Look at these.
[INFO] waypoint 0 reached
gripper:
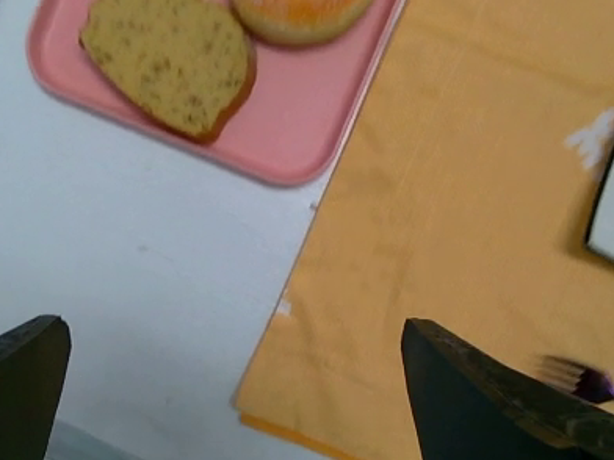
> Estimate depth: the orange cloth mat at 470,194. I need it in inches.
16.2 inches.
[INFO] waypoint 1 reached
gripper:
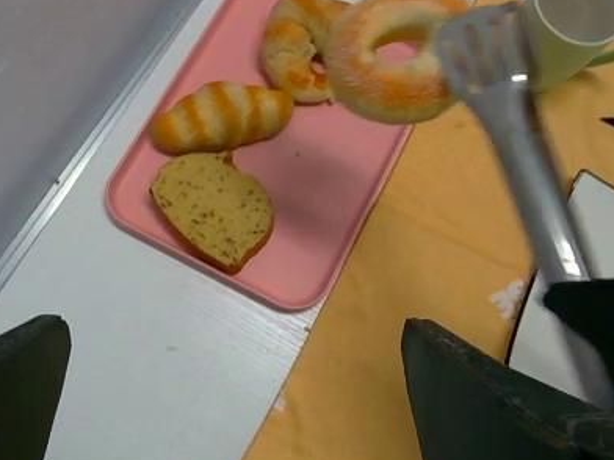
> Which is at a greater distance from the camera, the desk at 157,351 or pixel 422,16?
Looks like the desk at 157,351.
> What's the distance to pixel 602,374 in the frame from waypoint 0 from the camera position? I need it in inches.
Maybe 16.2 inches.
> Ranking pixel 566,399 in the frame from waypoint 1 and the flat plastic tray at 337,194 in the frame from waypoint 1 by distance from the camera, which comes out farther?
The flat plastic tray at 337,194 in the frame from waypoint 1, by depth.
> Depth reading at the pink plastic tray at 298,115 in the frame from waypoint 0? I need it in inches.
Estimated at 16.2 inches.
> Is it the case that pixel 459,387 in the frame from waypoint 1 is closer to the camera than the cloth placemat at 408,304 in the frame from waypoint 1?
yes
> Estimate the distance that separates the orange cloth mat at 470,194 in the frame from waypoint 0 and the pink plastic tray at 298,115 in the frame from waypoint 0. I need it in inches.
I get 4.9 inches.
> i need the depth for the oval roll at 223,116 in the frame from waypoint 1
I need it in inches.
Its depth is about 21.7 inches.
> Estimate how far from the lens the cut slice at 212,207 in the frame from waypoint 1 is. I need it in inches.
Approximately 21.1 inches.
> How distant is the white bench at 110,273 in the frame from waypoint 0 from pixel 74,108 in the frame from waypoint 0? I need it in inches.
About 4.5 inches, straight-line.
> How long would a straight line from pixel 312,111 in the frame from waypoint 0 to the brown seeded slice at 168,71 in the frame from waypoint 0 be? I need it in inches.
Just about 3.8 inches.
